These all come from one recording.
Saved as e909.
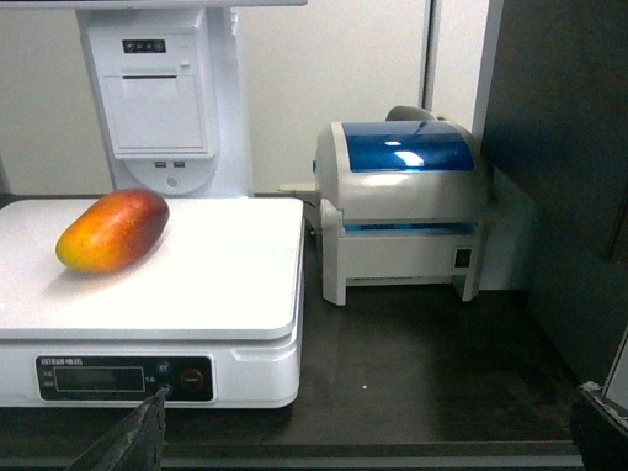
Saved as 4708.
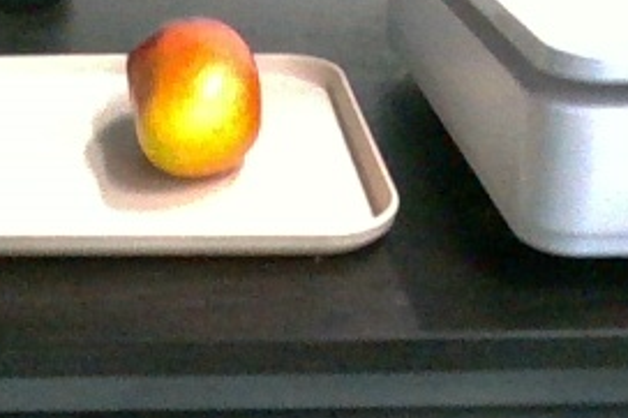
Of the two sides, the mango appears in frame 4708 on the left.
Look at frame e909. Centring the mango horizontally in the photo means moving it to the right.
